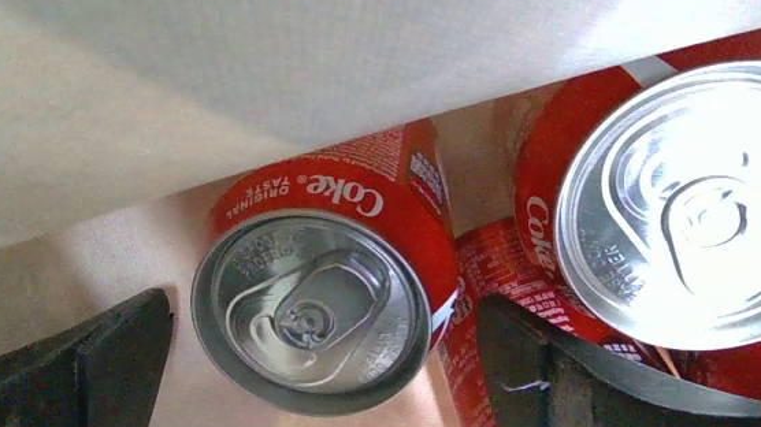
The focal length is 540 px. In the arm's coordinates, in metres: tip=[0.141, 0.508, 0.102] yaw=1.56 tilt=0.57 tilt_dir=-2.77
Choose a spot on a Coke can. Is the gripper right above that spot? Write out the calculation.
Coke can: pixel (642, 192)
Where the gripper would land: (333, 297)
Offset right in the image ≈ 0.065 m
Offset up in the image ≈ 0.042 m
Image right, in the arm's axes = (cos(yaw), sin(yaw)) = (cos(1.56), sin(1.56)) = (0.011, 1.000)
Image up, in the arm's axes = (-sin(yaw), cos(yaw)) = (-1.000, 0.011)
Move = offset right · image right + offset up · image up = 0.065 · (0.011, 1.000) + 0.042 · (-1.000, 0.011) = (-0.041, 0.065) m
Target = tip + move = (0.141, 0.508) + (-0.041, 0.065) = (0.100, 0.573) m
Distance to move = √((-0.041)² + 0.065²) = 0.077 m
Lined up (within 0.02 m)? 0.077 ≥ 0.02, so no
